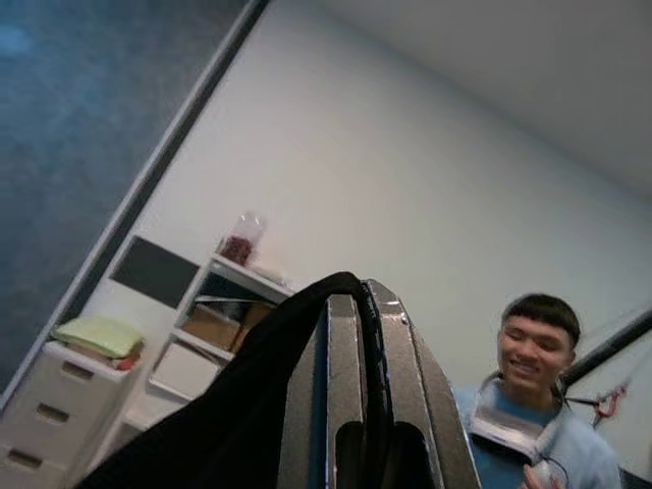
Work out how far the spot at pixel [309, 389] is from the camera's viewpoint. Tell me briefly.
Around 74 mm.
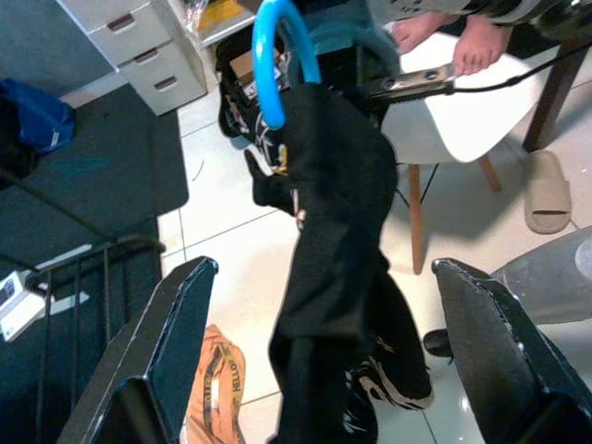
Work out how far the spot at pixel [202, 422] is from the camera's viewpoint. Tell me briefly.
Around 944 mm.
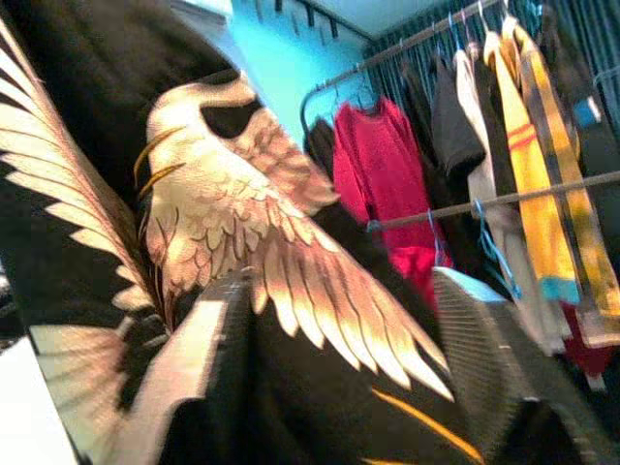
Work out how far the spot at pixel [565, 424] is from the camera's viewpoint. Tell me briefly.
Around 65 mm.
